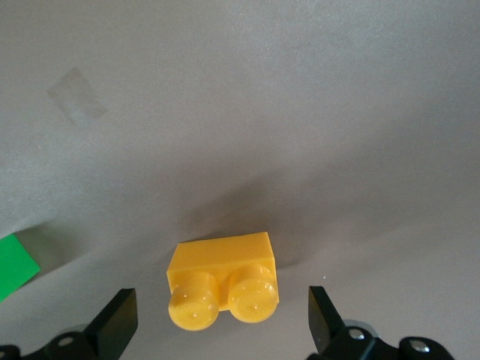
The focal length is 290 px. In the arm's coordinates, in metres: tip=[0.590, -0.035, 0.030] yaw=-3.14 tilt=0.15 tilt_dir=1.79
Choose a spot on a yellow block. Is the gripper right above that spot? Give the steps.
Yellow block: pixel (223, 281)
Where the gripper would land: (224, 293)
Offset right in the picture: about -0.001 m
Offset up in the picture: about 0.007 m
Picture right, in the arm's axes = (cos(yaw), sin(yaw)) = (cos(-3.14), sin(-3.14)) = (-1.000, -0.002)
Picture up, in the arm's axes = (-sin(yaw), cos(yaw)) = (0.002, -1.000)
Move = offset right * picture right + offset up * picture up = -0.001 * (-1.000, -0.002) + 0.007 * (0.002, -1.000) = (0.001, -0.007) m
Goal = tip + move = (0.590, -0.035) + (0.001, -0.007) = (0.591, -0.042) m
Length of the move = sqrt(0.001^2 + (-0.007)^2) = 0.007 m
Lined up (within 0.02 m)? 0.007 < 0.02, so yes
